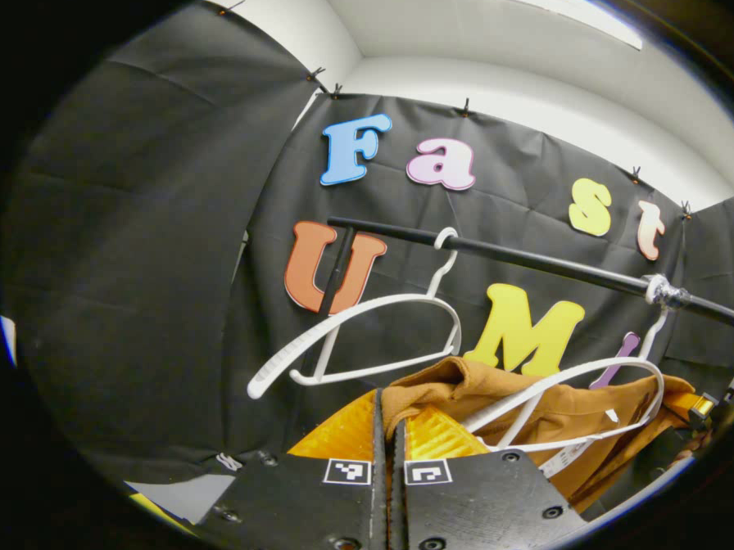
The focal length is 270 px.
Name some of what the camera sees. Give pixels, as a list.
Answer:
- brown garment [573, 410]

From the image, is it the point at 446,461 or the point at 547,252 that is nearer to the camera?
the point at 446,461

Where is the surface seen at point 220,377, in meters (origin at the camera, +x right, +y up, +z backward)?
(-0.487, -0.372, -0.704)

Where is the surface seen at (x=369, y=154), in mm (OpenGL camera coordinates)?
(-3, 406, -712)

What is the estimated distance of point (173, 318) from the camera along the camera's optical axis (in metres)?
0.576

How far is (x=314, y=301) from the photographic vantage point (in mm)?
701

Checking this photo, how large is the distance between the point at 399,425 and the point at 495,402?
0.232 ft

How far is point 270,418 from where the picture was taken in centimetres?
78.0

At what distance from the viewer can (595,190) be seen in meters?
0.545

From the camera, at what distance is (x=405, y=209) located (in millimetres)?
695

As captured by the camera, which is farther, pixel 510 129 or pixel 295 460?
pixel 510 129

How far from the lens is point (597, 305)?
0.524 metres

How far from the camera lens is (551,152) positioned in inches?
23.55

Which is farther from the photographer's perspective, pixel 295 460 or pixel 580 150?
pixel 580 150

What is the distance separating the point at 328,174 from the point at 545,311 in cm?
75.6

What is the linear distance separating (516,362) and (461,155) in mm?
685

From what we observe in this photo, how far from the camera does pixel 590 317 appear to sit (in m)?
0.529

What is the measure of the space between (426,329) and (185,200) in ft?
2.453
